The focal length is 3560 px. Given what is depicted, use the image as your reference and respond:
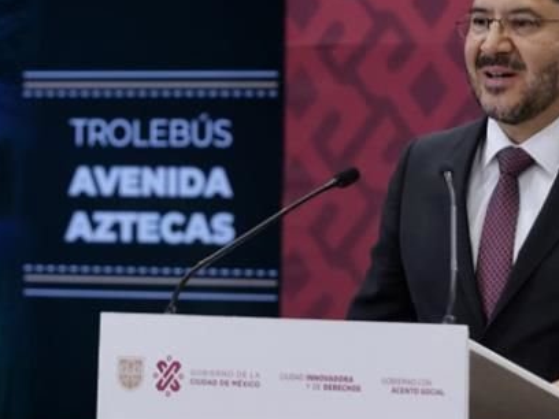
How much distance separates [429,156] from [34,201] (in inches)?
141

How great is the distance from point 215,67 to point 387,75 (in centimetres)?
45

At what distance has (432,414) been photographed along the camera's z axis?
12.6 feet

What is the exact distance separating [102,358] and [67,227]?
14.3 feet

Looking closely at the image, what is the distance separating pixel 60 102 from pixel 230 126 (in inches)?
17.0

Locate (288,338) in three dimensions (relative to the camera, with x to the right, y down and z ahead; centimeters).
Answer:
(1, 14, 396)

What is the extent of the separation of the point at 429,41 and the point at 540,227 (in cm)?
344

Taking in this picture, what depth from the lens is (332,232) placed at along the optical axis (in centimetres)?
816

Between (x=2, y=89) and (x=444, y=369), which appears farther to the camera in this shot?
(x=2, y=89)

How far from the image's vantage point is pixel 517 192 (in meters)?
4.75

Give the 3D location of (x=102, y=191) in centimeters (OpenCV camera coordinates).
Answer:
(-42, -4, 842)

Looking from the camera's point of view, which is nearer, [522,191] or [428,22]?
[522,191]

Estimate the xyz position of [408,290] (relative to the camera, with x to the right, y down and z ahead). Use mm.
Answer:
(184, 116, 5065)

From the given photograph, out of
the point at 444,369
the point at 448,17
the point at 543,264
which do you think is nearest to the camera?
the point at 444,369

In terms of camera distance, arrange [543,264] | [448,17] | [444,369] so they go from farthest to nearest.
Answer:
[448,17] → [543,264] → [444,369]

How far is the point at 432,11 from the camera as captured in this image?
317 inches

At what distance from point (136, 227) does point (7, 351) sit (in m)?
0.46

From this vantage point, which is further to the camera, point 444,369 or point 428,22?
point 428,22

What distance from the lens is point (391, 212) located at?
5079 millimetres

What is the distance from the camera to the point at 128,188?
8.39 m

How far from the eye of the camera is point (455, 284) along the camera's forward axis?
444 centimetres

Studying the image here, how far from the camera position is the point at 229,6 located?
326 inches

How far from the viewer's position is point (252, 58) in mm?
8269
